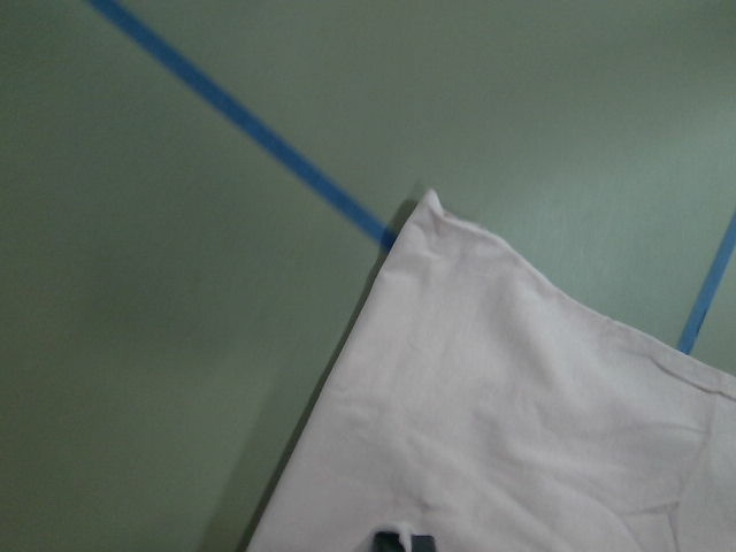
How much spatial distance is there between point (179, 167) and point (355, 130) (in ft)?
0.290

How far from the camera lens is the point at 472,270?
0.897 feet

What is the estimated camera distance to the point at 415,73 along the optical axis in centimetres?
29.1

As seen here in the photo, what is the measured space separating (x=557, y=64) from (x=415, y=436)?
0.761ft

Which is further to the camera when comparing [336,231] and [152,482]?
[336,231]

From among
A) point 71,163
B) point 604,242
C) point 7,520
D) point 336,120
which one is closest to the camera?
point 7,520

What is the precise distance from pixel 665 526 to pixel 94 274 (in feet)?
1.002

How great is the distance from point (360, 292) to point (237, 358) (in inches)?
2.52

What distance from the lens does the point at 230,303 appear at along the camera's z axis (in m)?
0.238

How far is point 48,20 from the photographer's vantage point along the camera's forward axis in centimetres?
24.2

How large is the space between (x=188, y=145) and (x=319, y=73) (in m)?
0.078

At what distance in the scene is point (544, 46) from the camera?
31.9cm

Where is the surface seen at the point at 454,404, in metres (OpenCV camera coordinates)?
(0.041, 0.060, 0.257)

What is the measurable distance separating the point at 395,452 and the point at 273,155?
151mm

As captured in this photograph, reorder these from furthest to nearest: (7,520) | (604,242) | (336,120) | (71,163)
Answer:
(604,242) → (336,120) → (71,163) → (7,520)

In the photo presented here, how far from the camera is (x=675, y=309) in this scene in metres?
0.309

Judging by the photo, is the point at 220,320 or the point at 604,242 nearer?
the point at 220,320

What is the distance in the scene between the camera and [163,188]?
24.1 centimetres

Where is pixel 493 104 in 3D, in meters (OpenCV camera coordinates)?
(0.070, -0.098, 0.300)

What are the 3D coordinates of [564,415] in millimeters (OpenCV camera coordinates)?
(100, 70, 274)

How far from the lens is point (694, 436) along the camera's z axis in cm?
29.5

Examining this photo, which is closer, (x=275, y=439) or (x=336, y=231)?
(x=275, y=439)

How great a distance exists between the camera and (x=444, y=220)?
275 mm
